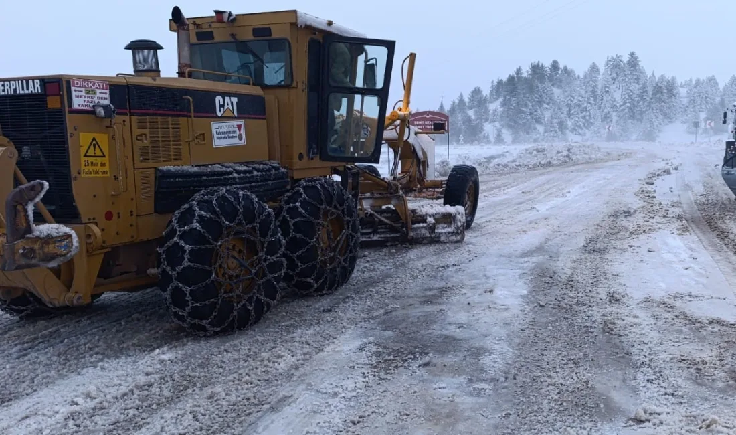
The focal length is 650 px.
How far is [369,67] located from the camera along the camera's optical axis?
24.3 ft

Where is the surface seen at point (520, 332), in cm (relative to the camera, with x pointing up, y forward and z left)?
(-91, 515, -121)

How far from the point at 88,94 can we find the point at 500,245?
5848 mm

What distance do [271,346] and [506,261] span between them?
383 centimetres

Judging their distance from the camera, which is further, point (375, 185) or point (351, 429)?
point (375, 185)

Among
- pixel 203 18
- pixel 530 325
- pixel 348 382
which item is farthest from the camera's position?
pixel 203 18

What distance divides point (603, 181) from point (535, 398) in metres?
14.8

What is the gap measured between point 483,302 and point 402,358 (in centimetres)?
166

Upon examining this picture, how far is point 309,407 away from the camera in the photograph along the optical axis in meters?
3.86

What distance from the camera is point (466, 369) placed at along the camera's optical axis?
4.39 meters

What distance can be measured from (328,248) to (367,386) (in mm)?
2527

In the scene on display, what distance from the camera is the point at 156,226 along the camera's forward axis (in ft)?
17.4

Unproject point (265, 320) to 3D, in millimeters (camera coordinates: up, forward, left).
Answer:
(-893, 5629, 887)

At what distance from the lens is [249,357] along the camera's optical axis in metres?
4.71

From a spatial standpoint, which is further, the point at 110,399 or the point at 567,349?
the point at 567,349

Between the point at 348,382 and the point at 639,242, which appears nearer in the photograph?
the point at 348,382

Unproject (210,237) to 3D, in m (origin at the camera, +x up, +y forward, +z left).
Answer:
(-0.15, 4.92, 1.19)

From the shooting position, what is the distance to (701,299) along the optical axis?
231 inches

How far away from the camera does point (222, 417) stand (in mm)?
3752

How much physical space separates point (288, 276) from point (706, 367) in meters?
3.62

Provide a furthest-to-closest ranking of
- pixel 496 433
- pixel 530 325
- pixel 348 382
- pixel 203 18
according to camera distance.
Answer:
pixel 203 18 > pixel 530 325 > pixel 348 382 > pixel 496 433

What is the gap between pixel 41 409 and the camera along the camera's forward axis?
3.84 meters

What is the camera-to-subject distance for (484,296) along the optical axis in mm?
6277
